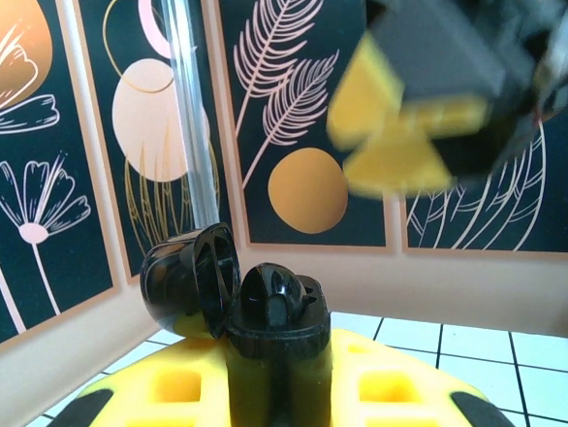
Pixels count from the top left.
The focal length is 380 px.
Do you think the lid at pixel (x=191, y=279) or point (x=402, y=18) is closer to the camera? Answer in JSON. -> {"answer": "lid at pixel (x=191, y=279)"}
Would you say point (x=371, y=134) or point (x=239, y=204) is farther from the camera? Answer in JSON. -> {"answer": "point (x=239, y=204)"}
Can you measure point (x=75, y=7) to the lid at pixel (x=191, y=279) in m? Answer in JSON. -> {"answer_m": 0.727}
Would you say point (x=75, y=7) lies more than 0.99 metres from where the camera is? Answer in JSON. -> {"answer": false}
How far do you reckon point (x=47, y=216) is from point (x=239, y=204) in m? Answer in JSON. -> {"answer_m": 0.399}
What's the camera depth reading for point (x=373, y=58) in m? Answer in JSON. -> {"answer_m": 0.153}
